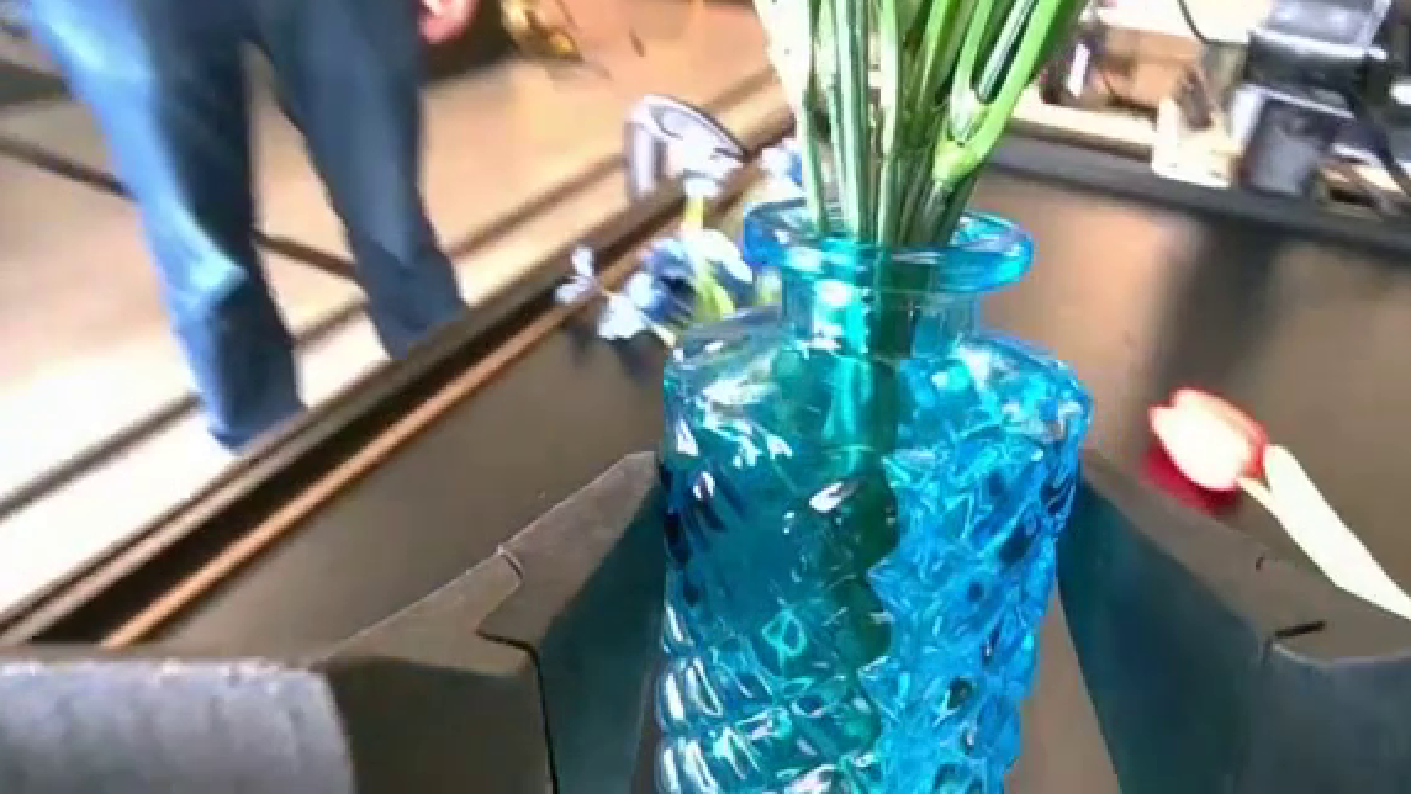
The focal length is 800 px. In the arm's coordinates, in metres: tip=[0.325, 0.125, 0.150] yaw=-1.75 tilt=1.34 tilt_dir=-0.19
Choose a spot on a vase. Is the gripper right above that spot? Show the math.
Vase: pixel (854, 573)
Where the gripper would land: (861, 496)
Gap right in the picture ≈ -0.003 m
Gap up in the picture ≈ -0.023 m
Picture right, in the arm's axes = (cos(yaw), sin(yaw)) = (cos(-1.75), sin(-1.75)) = (-0.178, -0.984)
Picture up, in the arm's axes = (-sin(yaw), cos(yaw)) = (0.984, -0.178)
Move = gap right * picture right + gap up * picture up = -0.003 * (-0.178, -0.984) + (-0.023) * (0.984, -0.178) = (-0.022, 0.007) m
New position = tip + move = (0.325, 0.125) + (-0.022, 0.007) = (0.303, 0.132) m
Length of the move = sqrt((-0.022)^2 + 0.007^2) = 0.023 m
Lined up (within 0.02 m)? 0.023 >= 0.02, so no
